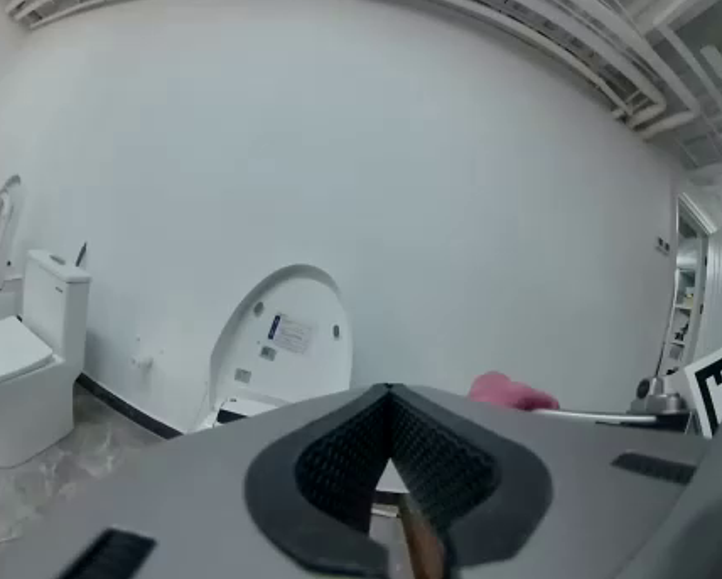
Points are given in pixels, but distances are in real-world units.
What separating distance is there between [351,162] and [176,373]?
46.19 inches

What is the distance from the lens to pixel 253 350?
78.5cm

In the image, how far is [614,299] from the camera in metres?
1.042

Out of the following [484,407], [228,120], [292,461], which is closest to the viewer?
[292,461]

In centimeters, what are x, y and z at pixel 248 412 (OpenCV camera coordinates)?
(-34.0, 37.4, 71.7)

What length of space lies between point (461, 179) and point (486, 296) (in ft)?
1.709

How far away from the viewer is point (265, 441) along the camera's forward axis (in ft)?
0.232

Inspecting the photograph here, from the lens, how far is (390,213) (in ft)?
3.220

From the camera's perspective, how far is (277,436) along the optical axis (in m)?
0.074

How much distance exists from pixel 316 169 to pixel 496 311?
972 mm

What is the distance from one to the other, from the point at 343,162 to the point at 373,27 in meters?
0.848

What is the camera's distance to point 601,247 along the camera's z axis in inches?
40.42

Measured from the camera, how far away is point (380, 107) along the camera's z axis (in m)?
0.961

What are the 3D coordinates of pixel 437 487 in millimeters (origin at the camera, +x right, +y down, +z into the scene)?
(25, 71, 77)

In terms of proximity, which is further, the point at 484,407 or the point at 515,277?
the point at 515,277

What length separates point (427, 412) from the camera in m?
0.088

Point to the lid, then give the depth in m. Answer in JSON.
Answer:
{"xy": [280, 340], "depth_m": 0.802}

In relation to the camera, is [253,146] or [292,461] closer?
[292,461]
